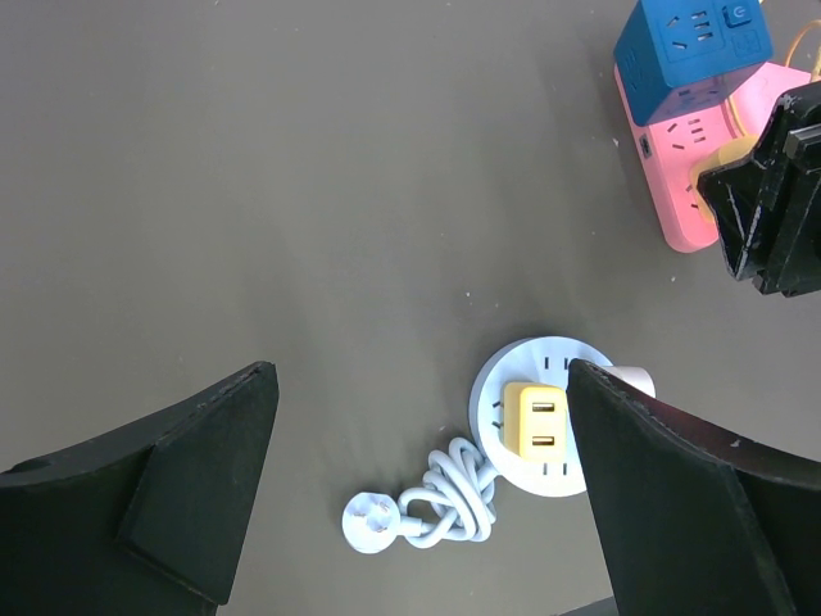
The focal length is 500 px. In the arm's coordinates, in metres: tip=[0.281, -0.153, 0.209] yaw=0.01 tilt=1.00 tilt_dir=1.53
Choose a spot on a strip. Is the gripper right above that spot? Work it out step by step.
Strip: pixel (693, 148)
Going straight down, the gripper lands at: (402, 373)
Gap right in the image ≈ 0.190 m
Gap up in the image ≈ 0.145 m
Image right, in the arm's axes = (cos(yaw), sin(yaw)) = (cos(0.01), sin(0.01)) = (1.000, 0.010)
Image up, in the arm's axes = (-sin(yaw), cos(yaw)) = (-0.010, 1.000)
Move = gap right × image right + gap up × image up = 0.190 × (1.000, 0.010) + 0.145 × (-0.010, 1.000) = (0.189, 0.147) m
Goal = tip + move = (0.281, -0.153) + (0.189, 0.147) = (0.470, -0.006) m
Length of the move = √(0.189² + 0.147²) = 0.239 m
Lined up (within 0.02 m)? 0.239 ≥ 0.02, so no
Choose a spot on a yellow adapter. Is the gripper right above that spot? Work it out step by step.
Yellow adapter: pixel (536, 421)
Going straight down, the gripper lands at: (402, 373)
Gap right in the image ≈ 0.069 m
Gap up in the image ≈ -0.027 m
Image right, in the arm's axes = (cos(yaw), sin(yaw)) = (cos(0.01), sin(0.01)) = (1.000, 0.010)
Image up, in the arm's axes = (-sin(yaw), cos(yaw)) = (-0.010, 1.000)
Move = gap right × image right + gap up × image up = 0.069 × (1.000, 0.010) + (-0.027) × (-0.010, 1.000) = (0.069, -0.026) m
Goal = tip + move = (0.281, -0.153) + (0.069, -0.026) = (0.350, -0.179) m
Length of the move = √(0.069² + (-0.026)²) = 0.074 m
Lined up (within 0.02 m)? 0.074 ≥ 0.02, so no
